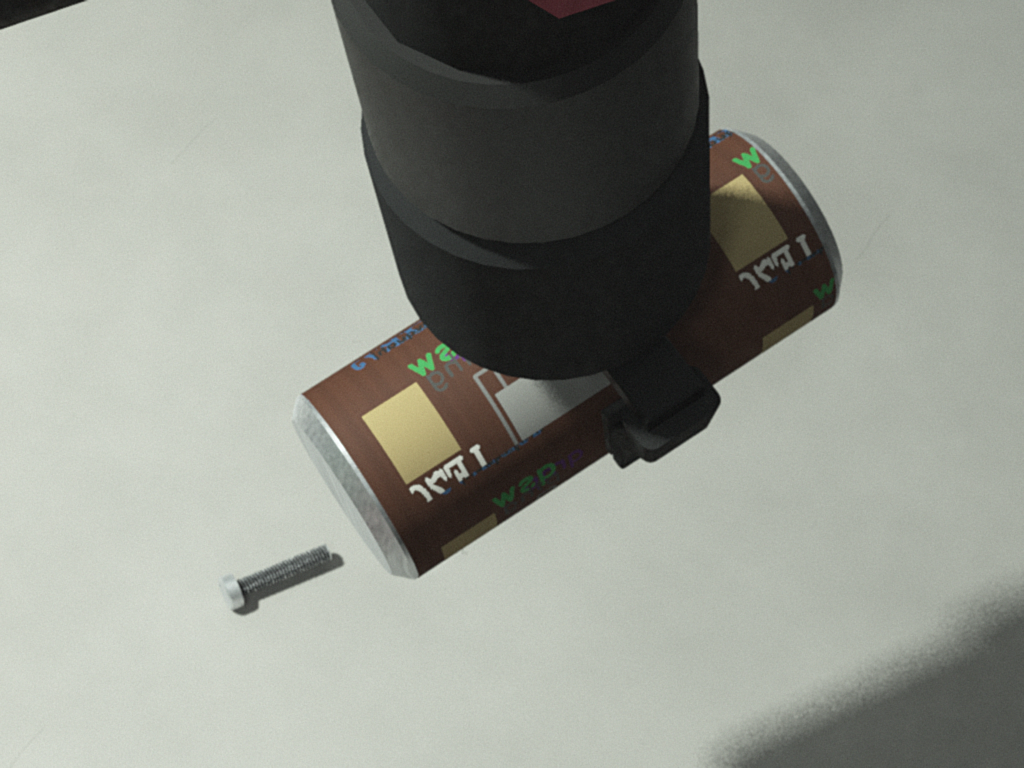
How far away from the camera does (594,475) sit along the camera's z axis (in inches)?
30.75

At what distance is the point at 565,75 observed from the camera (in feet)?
1.30

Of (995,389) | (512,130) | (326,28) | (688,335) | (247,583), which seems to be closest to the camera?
(512,130)

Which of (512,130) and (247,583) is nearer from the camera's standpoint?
(512,130)

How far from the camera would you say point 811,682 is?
74.1 centimetres

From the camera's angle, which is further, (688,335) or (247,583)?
(247,583)

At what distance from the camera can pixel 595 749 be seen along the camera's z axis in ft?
2.37

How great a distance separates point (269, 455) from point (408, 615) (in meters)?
0.08

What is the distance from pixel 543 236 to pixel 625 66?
0.05 meters

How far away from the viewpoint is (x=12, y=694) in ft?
2.37

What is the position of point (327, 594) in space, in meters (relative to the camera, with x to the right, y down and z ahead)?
(-0.060, 0.068, 0.749)

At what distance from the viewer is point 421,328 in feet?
1.82

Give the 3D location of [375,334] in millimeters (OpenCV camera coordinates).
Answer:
(-48, -17, 809)

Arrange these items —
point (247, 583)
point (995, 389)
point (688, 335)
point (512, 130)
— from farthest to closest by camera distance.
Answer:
point (995, 389) > point (247, 583) > point (688, 335) > point (512, 130)

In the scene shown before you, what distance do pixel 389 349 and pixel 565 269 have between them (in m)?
0.11

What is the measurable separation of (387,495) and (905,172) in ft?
1.27

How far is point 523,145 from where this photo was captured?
410mm

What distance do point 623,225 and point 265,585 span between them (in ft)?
1.07

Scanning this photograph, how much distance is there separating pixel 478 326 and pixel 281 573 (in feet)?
0.92

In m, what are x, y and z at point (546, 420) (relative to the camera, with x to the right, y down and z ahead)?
(0.008, 0.009, 0.545)

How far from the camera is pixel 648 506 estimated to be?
30.52 inches

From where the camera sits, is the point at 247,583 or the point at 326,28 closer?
the point at 247,583

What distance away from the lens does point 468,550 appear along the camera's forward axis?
0.76 meters
